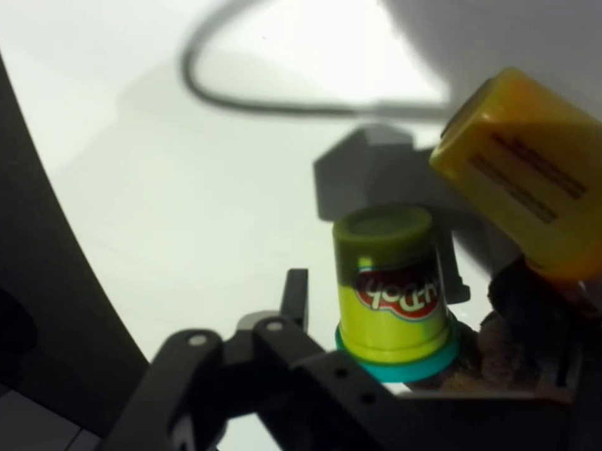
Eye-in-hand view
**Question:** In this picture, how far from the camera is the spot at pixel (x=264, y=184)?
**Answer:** 0.197 m

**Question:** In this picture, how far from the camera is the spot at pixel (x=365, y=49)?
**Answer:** 0.157 m

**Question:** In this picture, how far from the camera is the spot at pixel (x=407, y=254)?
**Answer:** 0.153 m

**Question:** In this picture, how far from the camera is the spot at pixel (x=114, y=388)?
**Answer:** 1.645 m

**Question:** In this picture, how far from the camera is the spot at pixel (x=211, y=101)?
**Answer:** 0.183 m

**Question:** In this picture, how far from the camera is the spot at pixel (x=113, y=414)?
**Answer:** 1.739 m

